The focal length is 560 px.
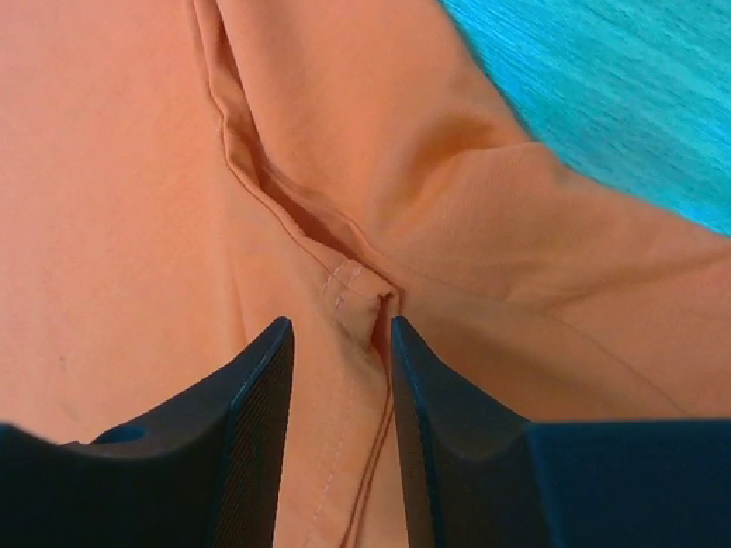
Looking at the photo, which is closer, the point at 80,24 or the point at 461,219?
the point at 461,219

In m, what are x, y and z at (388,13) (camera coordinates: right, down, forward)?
(0.007, -0.079, 0.165)

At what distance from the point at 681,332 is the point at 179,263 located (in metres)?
0.165

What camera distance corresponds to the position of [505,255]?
0.148 meters

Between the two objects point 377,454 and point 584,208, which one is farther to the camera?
point 377,454

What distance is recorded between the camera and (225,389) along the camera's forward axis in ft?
0.316

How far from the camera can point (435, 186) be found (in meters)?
0.156

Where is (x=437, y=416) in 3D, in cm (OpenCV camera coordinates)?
(1.1, 2.1, 8.4)

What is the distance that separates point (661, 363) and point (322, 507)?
4.58 inches

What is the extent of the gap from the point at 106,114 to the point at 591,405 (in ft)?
0.651

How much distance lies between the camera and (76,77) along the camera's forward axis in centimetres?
21.5

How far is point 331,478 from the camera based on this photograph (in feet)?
0.613

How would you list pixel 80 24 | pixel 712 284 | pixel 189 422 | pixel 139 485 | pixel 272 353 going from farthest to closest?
pixel 80 24
pixel 712 284
pixel 272 353
pixel 189 422
pixel 139 485

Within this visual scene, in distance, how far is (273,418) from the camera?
0.115 meters

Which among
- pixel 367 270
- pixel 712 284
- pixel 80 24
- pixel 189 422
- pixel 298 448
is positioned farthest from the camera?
pixel 80 24

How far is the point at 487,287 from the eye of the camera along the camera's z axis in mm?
155

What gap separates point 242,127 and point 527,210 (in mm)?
97

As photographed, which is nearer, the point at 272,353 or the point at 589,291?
the point at 272,353

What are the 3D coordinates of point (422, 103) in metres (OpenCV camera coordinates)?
(0.016, -0.049, 0.157)

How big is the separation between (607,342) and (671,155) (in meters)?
0.052

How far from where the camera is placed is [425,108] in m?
0.156

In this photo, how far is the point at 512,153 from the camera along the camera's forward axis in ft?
0.468

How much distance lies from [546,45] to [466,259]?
0.209 ft
